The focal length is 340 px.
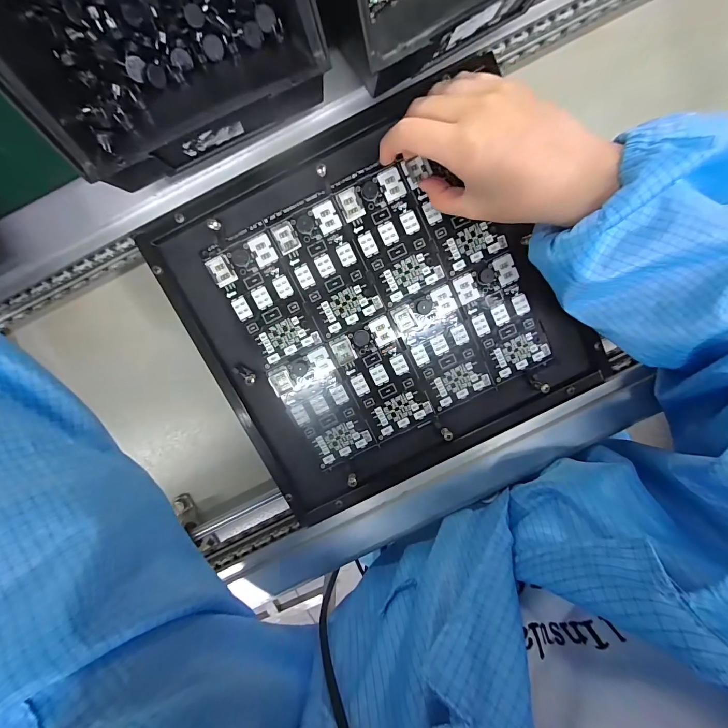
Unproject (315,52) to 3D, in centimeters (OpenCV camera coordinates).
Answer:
(-2.7, -16.9, 18.5)

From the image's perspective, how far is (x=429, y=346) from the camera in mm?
288

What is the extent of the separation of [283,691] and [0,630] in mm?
145

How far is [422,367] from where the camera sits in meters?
0.290

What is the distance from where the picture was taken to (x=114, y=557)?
0.187m

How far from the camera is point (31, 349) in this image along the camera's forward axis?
0.370 metres

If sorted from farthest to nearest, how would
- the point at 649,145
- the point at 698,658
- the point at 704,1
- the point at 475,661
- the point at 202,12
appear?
the point at 704,1, the point at 202,12, the point at 649,145, the point at 475,661, the point at 698,658

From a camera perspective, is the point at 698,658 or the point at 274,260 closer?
the point at 698,658

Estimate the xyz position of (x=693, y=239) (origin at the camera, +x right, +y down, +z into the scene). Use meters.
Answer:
(0.186, -0.070, 0.193)

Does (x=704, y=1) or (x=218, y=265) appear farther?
(x=704, y=1)

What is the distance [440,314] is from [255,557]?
0.878ft

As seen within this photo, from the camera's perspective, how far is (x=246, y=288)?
0.273 m

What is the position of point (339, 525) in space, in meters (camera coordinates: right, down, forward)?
(-0.022, 0.147, 0.312)

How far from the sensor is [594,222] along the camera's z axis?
0.186 m

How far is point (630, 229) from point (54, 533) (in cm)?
34.9

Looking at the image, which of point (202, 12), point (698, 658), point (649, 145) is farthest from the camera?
point (202, 12)

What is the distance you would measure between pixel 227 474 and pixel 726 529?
1.489 ft

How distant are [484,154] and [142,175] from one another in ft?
0.680

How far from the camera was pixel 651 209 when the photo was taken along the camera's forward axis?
0.194 meters

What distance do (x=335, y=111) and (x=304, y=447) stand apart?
0.265m

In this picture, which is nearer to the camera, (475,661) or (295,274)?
(475,661)

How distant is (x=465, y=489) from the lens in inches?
11.96

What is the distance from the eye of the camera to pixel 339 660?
0.222 meters
